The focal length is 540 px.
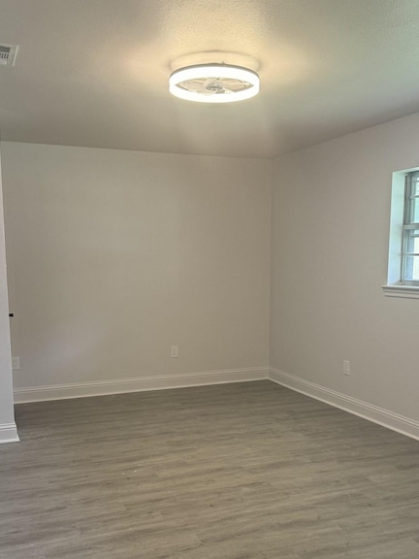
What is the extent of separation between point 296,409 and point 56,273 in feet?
8.61

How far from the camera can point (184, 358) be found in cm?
585

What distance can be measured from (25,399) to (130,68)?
338cm

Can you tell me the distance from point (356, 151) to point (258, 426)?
2471 millimetres

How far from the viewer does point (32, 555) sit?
2.46 meters

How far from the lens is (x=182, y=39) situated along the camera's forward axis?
8.91 ft

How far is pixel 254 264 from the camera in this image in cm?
612

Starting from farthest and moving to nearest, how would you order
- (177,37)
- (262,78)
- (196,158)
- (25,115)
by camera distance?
(196,158) > (25,115) > (262,78) > (177,37)

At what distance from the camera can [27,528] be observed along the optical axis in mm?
2719

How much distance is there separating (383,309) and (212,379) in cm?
223

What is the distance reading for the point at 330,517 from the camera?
9.23ft

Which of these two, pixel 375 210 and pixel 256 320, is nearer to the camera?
pixel 375 210

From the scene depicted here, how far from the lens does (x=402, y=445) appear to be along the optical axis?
391cm

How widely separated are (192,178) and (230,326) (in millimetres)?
1644

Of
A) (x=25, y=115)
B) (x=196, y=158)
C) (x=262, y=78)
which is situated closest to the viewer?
(x=262, y=78)

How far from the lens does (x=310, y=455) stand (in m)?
3.73

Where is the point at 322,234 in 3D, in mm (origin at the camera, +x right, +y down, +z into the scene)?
(1075, -420, 5248)

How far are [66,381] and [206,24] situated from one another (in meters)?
3.80

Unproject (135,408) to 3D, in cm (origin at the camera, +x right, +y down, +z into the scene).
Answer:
(-69, 120, 499)

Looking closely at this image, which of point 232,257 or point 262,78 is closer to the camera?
point 262,78

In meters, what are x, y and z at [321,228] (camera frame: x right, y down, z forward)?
(1.07, -0.48, 5.26)

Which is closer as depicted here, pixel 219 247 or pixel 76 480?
pixel 76 480

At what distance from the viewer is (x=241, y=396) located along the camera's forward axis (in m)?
5.40
